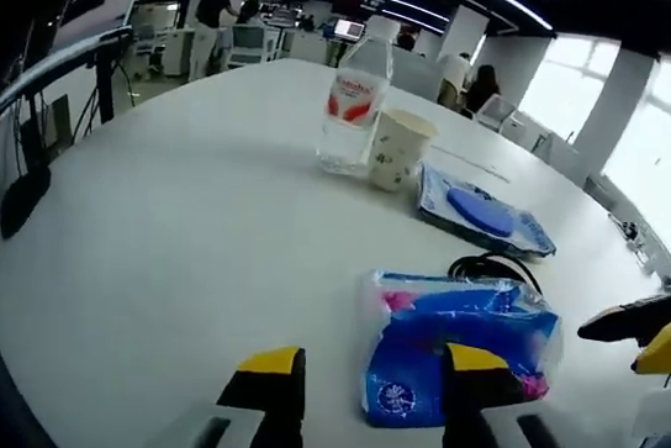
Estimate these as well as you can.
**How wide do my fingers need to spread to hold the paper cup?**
The paper cup: about 5.2 centimetres.

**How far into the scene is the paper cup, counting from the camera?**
It's roughly 24.2 centimetres from the lens.

